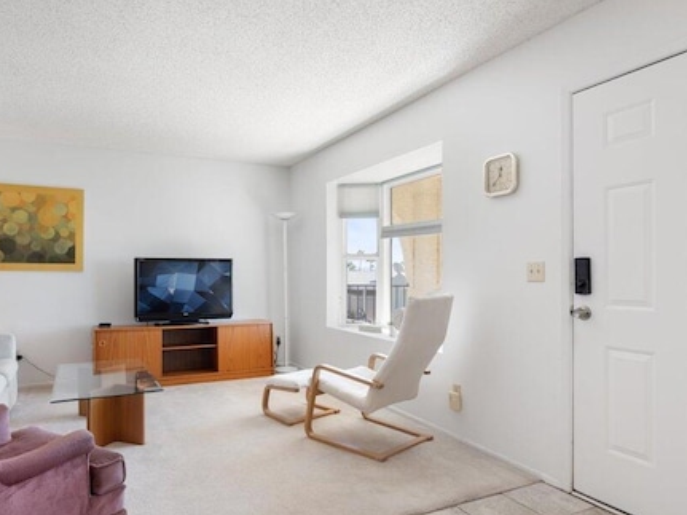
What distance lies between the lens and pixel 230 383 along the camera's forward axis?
16.4ft

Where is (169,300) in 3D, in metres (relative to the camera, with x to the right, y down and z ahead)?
(-1.89, 0.47, 5.12)

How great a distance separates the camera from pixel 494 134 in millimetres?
3141

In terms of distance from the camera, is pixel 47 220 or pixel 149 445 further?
pixel 47 220

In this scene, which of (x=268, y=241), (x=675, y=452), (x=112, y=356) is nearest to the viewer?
(x=675, y=452)

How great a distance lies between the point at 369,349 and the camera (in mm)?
4453

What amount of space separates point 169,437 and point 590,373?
2678mm

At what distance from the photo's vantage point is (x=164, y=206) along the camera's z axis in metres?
5.44

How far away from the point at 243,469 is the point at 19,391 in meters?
3.04

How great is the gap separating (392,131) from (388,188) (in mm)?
866

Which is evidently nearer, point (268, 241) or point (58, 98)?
point (58, 98)

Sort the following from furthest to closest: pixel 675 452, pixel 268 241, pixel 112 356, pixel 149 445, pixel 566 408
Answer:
1. pixel 268 241
2. pixel 112 356
3. pixel 149 445
4. pixel 566 408
5. pixel 675 452

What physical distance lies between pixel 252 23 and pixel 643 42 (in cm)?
192

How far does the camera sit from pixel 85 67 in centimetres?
314

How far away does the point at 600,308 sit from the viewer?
2536 millimetres

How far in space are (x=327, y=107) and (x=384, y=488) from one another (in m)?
2.88

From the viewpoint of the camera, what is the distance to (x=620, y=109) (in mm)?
2458

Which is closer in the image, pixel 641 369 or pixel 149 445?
pixel 641 369

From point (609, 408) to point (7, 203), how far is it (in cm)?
534

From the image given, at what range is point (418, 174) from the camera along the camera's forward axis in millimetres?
4548

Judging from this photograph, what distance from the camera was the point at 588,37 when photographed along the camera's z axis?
262cm

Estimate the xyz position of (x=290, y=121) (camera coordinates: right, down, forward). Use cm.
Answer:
(-48, -121, 436)

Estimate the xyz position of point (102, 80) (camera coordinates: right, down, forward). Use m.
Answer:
(-1.70, -1.24, 3.35)
